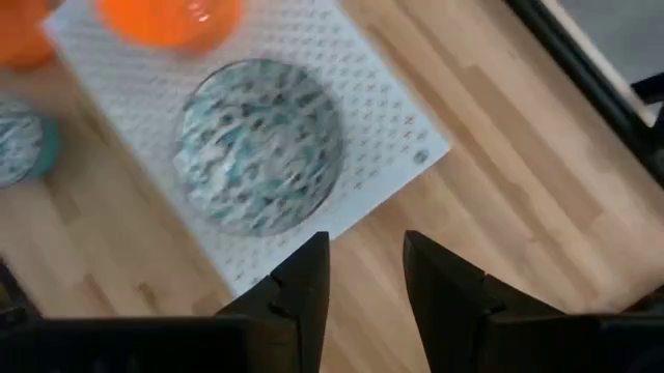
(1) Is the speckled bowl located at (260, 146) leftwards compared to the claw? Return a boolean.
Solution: true
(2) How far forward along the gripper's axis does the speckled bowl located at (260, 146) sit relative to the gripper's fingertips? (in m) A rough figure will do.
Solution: around 0.18 meters
